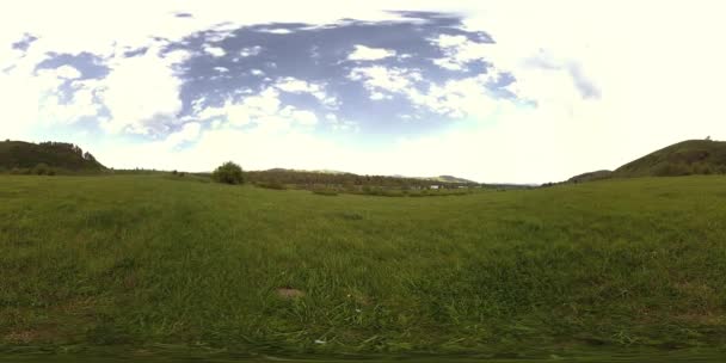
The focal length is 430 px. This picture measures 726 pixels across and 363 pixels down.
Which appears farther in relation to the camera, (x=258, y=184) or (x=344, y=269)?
(x=258, y=184)

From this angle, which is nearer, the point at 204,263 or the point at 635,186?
the point at 204,263

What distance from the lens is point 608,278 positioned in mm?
14945

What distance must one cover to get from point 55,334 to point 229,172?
195 feet

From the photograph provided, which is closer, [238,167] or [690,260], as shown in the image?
[690,260]

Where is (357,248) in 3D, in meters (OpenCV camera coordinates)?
(-0.23, 2.85, 18.34)

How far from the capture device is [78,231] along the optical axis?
63.1 ft

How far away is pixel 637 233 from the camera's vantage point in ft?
62.8

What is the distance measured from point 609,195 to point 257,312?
25.6 meters

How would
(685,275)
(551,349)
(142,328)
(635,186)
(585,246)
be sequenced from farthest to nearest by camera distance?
(635,186) > (585,246) > (685,275) > (142,328) > (551,349)

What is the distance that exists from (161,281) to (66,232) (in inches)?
306

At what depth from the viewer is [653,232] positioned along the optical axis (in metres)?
19.2

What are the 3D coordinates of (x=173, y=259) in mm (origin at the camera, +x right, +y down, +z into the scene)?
(-7073, 2923, 16219)

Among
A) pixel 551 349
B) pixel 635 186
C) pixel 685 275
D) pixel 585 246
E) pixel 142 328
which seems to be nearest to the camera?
pixel 551 349

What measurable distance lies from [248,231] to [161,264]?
4.98 metres

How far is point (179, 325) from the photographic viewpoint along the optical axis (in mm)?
11523

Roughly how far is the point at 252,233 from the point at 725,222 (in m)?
21.7

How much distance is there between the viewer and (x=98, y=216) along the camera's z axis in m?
20.9

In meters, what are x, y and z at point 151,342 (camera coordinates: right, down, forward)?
(-5.04, 3.82, 10.31)

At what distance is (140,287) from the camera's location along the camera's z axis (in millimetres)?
14227

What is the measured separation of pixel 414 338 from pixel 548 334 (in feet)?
11.4

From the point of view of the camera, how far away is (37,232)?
1878cm

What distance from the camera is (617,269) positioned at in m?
15.6
